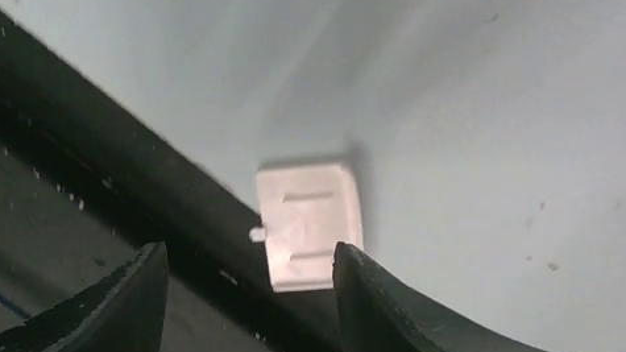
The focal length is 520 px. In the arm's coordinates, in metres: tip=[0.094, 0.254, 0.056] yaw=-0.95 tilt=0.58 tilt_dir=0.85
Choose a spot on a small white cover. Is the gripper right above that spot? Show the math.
Small white cover: at (310, 224)
Where the gripper would land: (268, 203)
Error right in the image ≈ 0.015 m
Error up in the image ≈ -0.008 m
Image right, in the arm's axes = (cos(yaw), sin(yaw)) = (cos(-0.95), sin(-0.95)) = (0.582, -0.813)
Image up, in the arm's axes = (-sin(yaw), cos(yaw)) = (0.813, 0.582)
Move = error right × image right + error up × image up = 0.015 × (0.582, -0.813) + (-0.008) × (0.813, 0.582) = (0.002, -0.017) m
New position = tip + move = (0.094, 0.254) + (0.002, -0.017) = (0.096, 0.237) m
Length of the move = √(0.002² + (-0.017)²) = 0.017 m
Lined up (within 0.02 m)? 0.017 < 0.02, so yes
